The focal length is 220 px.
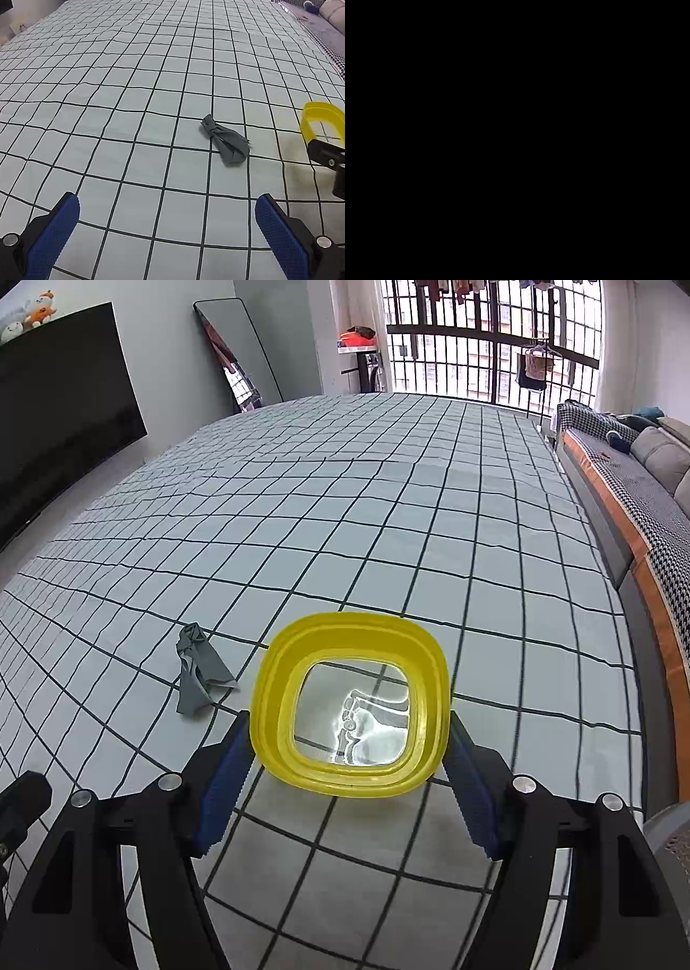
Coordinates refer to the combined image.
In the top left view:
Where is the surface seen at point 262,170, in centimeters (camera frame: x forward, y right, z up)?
(20.6, 9.0, -3.1)

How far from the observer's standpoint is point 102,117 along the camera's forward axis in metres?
0.25

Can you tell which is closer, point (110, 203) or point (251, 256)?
point (251, 256)

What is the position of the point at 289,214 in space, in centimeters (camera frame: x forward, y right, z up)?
(17.4, 10.7, -6.9)

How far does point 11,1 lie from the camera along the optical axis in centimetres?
94.6

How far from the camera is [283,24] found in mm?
512

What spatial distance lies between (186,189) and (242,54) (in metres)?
0.28

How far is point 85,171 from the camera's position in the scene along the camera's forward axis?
203 mm

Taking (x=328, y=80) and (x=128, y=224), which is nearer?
(x=128, y=224)

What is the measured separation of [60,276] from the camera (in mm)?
135

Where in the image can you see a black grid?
(132, 73)

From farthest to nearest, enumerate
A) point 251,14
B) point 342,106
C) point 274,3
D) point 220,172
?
1. point 274,3
2. point 251,14
3. point 342,106
4. point 220,172

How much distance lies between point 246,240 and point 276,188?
62mm

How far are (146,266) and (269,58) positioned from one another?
0.38 m

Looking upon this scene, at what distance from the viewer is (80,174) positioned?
200 mm

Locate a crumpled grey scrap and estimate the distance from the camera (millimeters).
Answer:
(227, 140), 213 millimeters

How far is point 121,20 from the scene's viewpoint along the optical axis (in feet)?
1.56

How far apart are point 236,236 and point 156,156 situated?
107 mm

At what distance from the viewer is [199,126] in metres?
0.24
